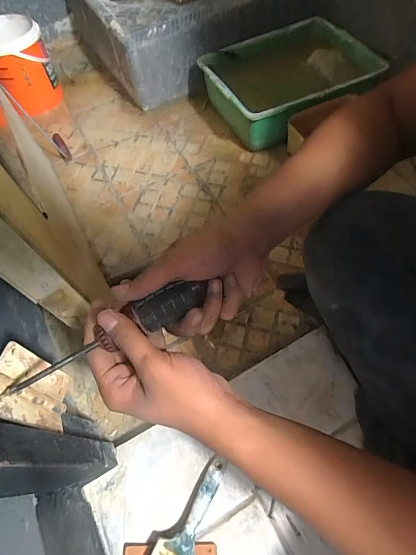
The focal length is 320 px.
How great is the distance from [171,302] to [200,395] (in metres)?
0.08

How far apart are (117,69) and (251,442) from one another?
3.413ft

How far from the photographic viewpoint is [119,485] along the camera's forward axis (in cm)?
45.4

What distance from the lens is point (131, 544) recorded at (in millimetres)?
417

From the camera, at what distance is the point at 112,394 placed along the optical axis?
10.70 inches

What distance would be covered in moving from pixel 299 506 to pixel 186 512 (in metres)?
0.24

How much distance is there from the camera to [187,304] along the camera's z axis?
0.964ft

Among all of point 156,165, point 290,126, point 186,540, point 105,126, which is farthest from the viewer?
point 105,126

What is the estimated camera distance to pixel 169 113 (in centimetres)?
91.9

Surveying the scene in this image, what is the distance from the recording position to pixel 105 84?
1012 mm

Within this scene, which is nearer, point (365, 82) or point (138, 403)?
point (138, 403)

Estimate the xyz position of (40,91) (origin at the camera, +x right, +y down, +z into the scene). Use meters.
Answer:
(-0.483, -0.537, 0.922)

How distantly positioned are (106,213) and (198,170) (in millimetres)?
248

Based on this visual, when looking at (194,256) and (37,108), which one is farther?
(37,108)

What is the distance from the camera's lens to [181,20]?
2.581 feet

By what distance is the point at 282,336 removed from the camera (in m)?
0.57

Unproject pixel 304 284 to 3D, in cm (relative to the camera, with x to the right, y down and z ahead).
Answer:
(14.0, 1.0, 46.7)

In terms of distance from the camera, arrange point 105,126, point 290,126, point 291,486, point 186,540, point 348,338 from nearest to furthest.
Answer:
point 291,486 < point 348,338 < point 186,540 < point 290,126 < point 105,126

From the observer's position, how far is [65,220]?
2.244 ft

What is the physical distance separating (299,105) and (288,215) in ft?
1.67

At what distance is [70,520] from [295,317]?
0.43 m

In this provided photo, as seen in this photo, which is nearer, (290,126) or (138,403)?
(138,403)

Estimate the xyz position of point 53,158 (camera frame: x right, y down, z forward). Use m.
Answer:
(-0.407, -0.314, 0.847)
